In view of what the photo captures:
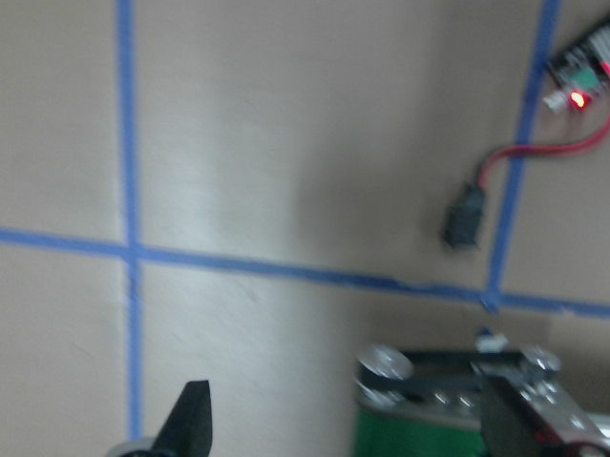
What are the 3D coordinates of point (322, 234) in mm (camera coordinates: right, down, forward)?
(11, 4, 293)

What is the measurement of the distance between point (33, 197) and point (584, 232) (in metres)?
0.363

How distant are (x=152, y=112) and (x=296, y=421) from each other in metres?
0.239

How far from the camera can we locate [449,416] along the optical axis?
25.9 cm

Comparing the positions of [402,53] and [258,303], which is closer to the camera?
[402,53]

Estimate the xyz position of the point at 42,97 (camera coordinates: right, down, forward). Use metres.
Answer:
(-0.165, -0.082, 0.279)

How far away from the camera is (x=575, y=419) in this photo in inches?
10.80

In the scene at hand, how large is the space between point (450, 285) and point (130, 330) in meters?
0.226

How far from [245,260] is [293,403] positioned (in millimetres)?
114

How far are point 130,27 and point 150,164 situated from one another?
83mm

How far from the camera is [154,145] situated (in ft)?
0.930

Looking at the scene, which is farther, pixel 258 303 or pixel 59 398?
pixel 59 398

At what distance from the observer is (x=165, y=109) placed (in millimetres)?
278

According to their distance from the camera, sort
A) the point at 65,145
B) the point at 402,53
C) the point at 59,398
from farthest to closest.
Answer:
1. the point at 59,398
2. the point at 65,145
3. the point at 402,53

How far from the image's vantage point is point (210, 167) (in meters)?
0.285

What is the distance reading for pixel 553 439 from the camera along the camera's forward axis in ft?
0.358

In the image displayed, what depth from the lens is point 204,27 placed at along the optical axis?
0.265 metres

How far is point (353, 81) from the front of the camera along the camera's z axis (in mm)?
269

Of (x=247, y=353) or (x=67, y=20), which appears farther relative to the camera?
(x=247, y=353)

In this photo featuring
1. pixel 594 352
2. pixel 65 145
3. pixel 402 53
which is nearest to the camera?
pixel 402 53

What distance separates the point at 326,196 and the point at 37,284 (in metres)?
0.211

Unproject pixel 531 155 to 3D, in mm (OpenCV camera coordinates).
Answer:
(141, -45, 276)

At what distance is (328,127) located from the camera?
276mm
